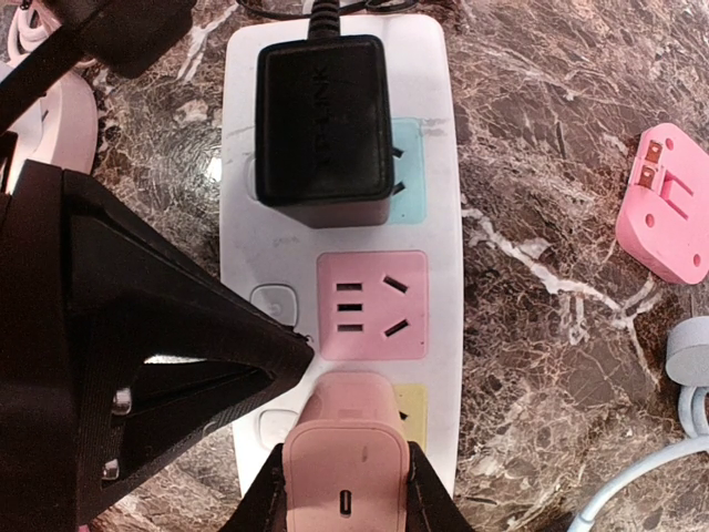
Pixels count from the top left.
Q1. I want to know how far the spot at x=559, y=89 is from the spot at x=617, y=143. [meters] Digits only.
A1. 0.037

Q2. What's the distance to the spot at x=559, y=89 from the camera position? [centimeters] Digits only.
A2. 13.9

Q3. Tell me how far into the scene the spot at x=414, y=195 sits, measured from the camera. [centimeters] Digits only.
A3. 11.3

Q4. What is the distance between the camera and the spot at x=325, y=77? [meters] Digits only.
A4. 0.067

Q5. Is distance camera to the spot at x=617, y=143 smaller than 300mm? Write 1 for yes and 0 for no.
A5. 1

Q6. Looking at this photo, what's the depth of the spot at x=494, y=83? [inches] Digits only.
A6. 5.5

